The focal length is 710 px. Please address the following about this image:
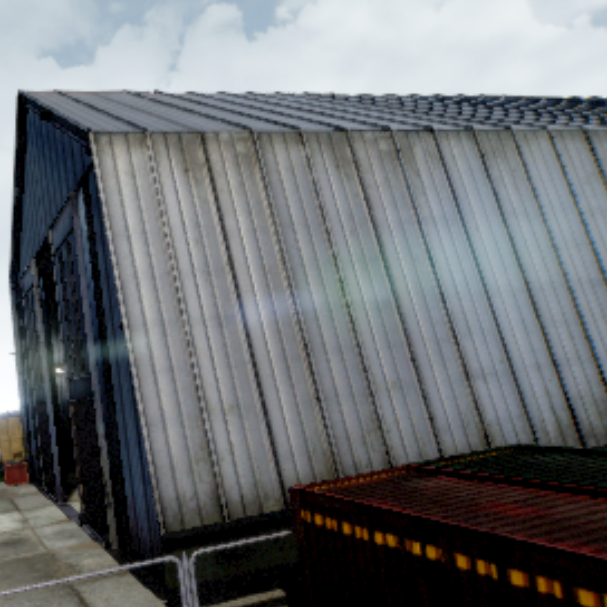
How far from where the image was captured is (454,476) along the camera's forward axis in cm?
1283

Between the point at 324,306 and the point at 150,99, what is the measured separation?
42.4ft

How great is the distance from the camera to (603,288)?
22433 mm

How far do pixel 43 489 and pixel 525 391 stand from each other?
2284 cm

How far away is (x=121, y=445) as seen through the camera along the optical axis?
18347mm

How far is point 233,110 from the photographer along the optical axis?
23.4 meters

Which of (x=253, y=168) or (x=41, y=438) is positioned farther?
(x=41, y=438)

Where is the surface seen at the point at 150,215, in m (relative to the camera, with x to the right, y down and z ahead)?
(-3.74, -2.13, 16.92)

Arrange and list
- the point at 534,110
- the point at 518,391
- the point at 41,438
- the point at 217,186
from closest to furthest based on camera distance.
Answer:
the point at 217,186, the point at 518,391, the point at 534,110, the point at 41,438

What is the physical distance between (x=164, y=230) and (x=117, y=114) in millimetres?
6131

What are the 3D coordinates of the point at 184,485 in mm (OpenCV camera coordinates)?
(-2603, 3897, 14953)

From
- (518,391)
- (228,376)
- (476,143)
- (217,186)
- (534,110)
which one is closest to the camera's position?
(228,376)

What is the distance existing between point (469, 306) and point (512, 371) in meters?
2.00

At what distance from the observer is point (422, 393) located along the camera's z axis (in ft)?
60.3

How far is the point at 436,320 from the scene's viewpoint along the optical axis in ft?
63.8

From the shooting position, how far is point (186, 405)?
15.6 meters

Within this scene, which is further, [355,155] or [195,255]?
[355,155]

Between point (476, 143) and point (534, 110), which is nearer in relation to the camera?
point (476, 143)

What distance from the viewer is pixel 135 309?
1589 centimetres

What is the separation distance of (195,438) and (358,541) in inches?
215

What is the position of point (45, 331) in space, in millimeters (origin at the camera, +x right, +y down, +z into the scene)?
(-12209, 1296, 32143)

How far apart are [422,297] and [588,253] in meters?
6.19

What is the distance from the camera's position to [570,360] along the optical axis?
20.9 metres
